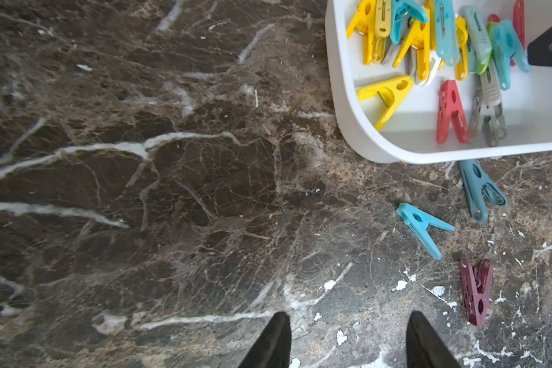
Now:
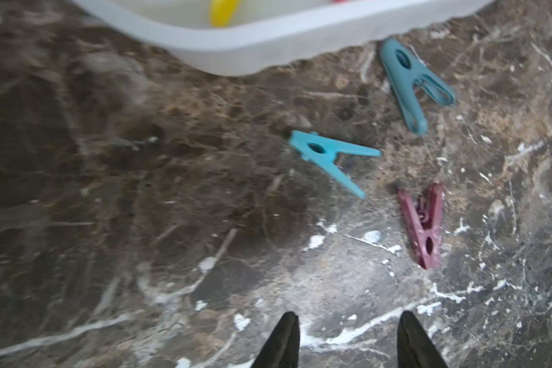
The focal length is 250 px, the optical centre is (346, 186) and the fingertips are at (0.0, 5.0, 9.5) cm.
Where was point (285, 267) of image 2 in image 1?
[377, 300]
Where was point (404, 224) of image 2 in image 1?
[461, 286]
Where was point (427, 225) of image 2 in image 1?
[479, 290]
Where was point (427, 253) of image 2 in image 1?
[478, 313]
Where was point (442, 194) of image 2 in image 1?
[492, 268]
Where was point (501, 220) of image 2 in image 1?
[528, 299]
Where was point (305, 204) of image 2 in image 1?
[398, 255]
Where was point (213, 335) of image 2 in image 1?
[320, 344]
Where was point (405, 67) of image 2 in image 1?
[477, 176]
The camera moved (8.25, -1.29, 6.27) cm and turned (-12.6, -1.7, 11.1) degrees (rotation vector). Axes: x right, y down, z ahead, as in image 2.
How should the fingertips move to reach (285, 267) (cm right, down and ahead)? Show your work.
Same point in image 1: (377, 300)
Lens distortion: small
Corrected for the turn = (377, 300) rotated by (12.6, 1.7, -11.1) degrees = (397, 231)
Parallax in x = 397 − 285 = 112 px
Pixels from centre = 397 − 346 = 51 px
Depth = (focal length × move right − pixels from centre × move ahead) / parallax = (250 × 8.25 − 51 × 6.27) / 112 = (2062.5 − 319.77) / 112 = 1742.73 / 112 = 15.6 cm
Right of the camera ≈ -3.8 cm
Down from the camera ≈ 4.7 cm
Offset = (right, down, depth) − fingertips = (-3.8, 4.7, 15.6) − (0.0, 5.0, 9.5) = (-3.8, -0.3, 6.1) cm
If I closed now, would that point be between the fingertips? no
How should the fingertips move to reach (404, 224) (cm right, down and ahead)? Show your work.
Same point in image 1: (461, 286)
Lens distortion: small
Corrected for the turn = (461, 286) rotated by (12.6, 1.7, -11.1) degrees = (475, 205)
Parallax in x = 475 − 404 = 71 px
Pixels from centre = 475 − 346 = 129 px
Depth = (focal length × move right − pixels from centre × move ahead) / parallax = (250 × 8.25 − 129 × 6.27) / 71 = (2062.5 − 808.83) / 71 = 1253.67 / 71 = 17.7 cm
Right of the camera ≈ 4.1 cm
Down from the camera ≈ 2.5 cm
Offset = (right, down, depth) − fingertips = (4.1, 2.5, 17.7) − (0.0, 5.0, 9.5) = (4.1, -2.5, 8.2) cm
If I closed now, would that point be between the fingertips? no
